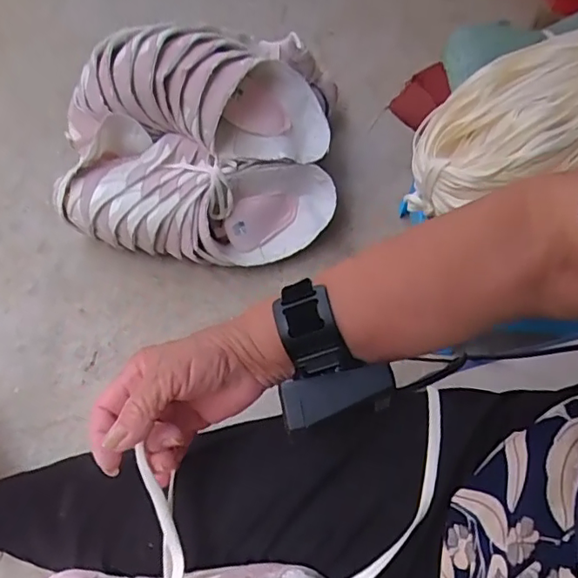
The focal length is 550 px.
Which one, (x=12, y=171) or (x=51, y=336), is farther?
(x=12, y=171)

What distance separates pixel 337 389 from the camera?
0.33 m

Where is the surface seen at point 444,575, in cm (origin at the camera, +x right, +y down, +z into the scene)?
(9.1, 16.8, 32.2)

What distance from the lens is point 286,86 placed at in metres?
0.90

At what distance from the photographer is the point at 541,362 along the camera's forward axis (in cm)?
49.4

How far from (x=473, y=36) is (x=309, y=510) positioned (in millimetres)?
607

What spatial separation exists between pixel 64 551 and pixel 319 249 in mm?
587

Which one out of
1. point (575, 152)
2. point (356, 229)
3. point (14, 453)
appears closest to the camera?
point (575, 152)

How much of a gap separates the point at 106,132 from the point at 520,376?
2.299 ft

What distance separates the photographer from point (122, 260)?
0.93m

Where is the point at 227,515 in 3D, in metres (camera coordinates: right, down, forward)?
(-0.045, 0.165, 0.401)

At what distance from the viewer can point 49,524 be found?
20.22 inches

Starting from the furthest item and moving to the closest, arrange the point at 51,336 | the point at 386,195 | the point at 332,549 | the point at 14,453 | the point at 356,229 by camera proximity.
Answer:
1. the point at 386,195
2. the point at 356,229
3. the point at 51,336
4. the point at 14,453
5. the point at 332,549

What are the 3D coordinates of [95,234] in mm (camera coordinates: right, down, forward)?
(-310, -87, 878)

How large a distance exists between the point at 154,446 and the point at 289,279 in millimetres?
597

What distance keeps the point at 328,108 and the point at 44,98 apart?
558mm

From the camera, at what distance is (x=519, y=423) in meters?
0.39

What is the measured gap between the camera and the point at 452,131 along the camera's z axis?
606 millimetres

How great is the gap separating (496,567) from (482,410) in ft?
0.41

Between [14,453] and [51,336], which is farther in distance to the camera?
[51,336]

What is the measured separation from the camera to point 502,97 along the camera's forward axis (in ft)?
2.02

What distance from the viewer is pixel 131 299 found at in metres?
0.90

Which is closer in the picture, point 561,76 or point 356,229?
point 561,76
